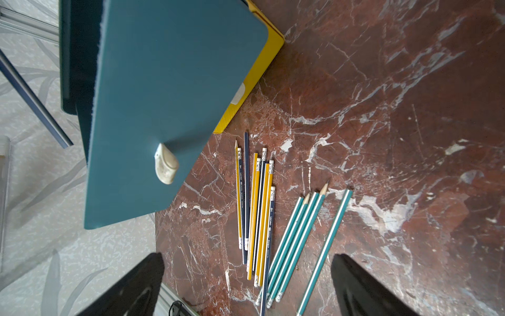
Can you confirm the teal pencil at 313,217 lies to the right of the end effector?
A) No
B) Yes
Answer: B) Yes
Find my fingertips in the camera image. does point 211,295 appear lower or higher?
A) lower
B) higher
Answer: A) lower
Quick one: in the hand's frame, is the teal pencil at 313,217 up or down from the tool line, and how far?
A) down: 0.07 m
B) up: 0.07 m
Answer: A) down: 0.07 m
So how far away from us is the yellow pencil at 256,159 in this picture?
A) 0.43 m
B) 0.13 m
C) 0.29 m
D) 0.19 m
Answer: C) 0.29 m
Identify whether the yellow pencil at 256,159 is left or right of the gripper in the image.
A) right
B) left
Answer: A) right
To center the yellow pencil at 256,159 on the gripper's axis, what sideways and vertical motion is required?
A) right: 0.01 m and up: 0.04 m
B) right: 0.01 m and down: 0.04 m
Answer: B) right: 0.01 m and down: 0.04 m
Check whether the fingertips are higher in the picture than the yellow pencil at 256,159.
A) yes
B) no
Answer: B) no
